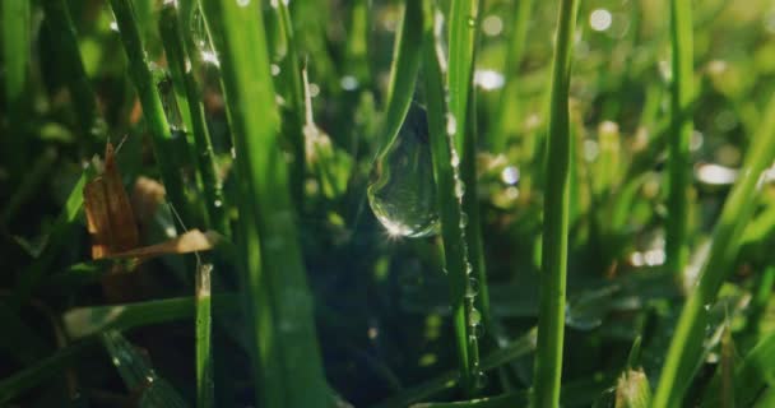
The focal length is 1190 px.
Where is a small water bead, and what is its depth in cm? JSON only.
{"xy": [405, 181], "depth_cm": 7.2}
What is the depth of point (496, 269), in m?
0.09
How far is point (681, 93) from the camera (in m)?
0.08
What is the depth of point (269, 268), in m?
0.06
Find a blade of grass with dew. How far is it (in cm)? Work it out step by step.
Pixel: (140, 314)
Edge pixels: (64, 324), (239, 301)
Size in pixels = √((239 - 64)² + (324 - 301)²) = 177 px
Real size ≈ 1.0 cm
Distance = focal length × real size / size in pixels = 1190 × 1.0 / 177 = 6.7 cm
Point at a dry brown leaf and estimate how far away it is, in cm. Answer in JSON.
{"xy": [110, 212], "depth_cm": 7.5}
